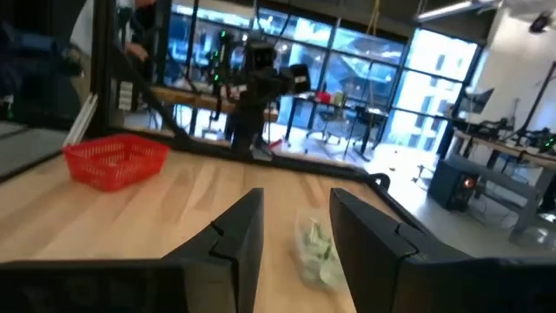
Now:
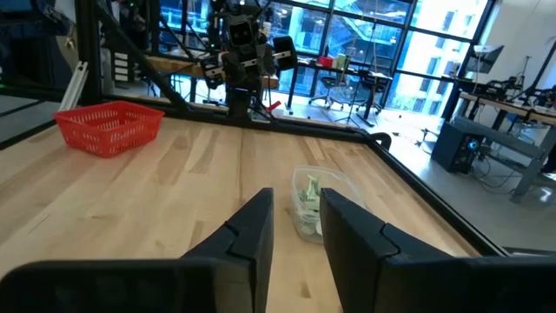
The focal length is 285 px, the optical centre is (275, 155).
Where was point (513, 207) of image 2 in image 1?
[511, 247]
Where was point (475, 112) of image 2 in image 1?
[469, 151]
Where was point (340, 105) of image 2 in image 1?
[337, 139]
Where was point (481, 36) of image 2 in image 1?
[472, 78]
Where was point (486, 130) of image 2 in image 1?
[480, 169]
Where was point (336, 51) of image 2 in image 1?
[334, 87]
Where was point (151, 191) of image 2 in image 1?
[154, 230]
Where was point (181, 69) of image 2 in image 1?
[183, 102]
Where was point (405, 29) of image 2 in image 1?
[399, 69]
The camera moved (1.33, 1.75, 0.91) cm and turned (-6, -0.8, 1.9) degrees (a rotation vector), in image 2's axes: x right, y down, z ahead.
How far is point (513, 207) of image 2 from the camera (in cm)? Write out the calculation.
In image 1: (511, 247)
Lens distortion: small
Corrected for the turn = (511, 247) rotated by (6, 0.8, -1.9) degrees = (514, 208)
Parallax in x = 514 - 513 = 1 px, too small to triangulate
Estimated depth ≈ 268.7 cm
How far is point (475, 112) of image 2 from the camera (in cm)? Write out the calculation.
In image 1: (469, 151)
Lens distortion: small
Corrected for the turn = (469, 151) rotated by (6, 0.8, -1.9) degrees = (476, 114)
Parallax in y = 114 - 112 = 2 px, too small to triangulate
Estimated depth ≈ 357.2 cm
